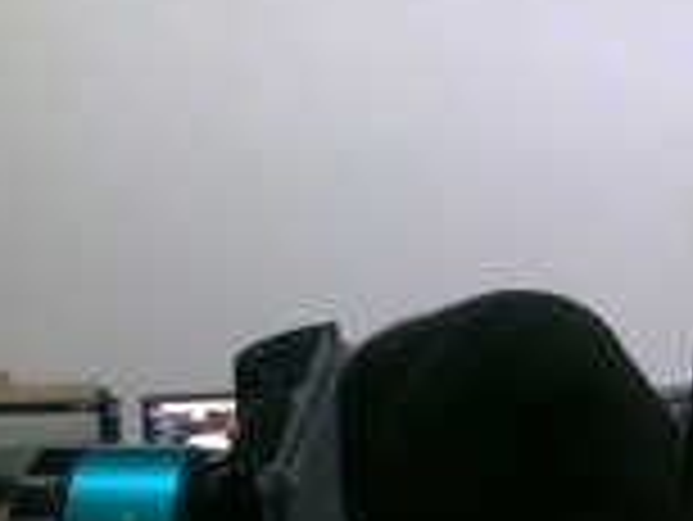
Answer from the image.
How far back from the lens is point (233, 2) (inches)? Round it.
137 in
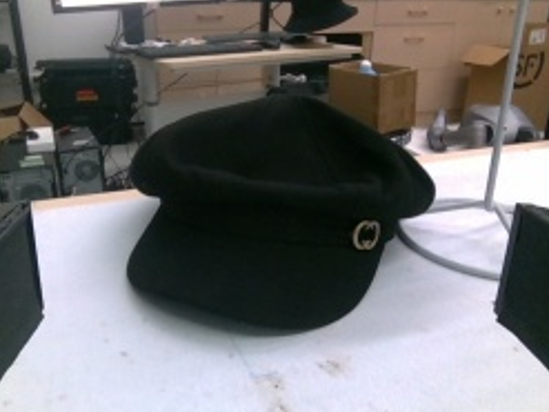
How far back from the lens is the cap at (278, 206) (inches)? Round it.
12 in
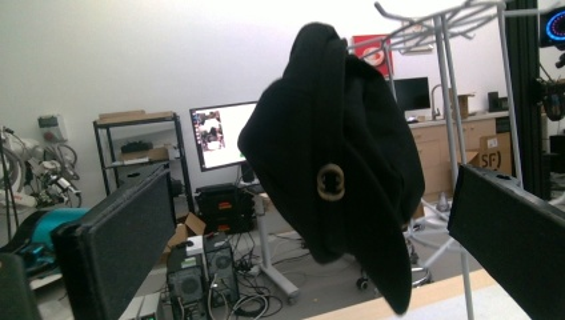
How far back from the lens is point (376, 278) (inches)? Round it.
8 in
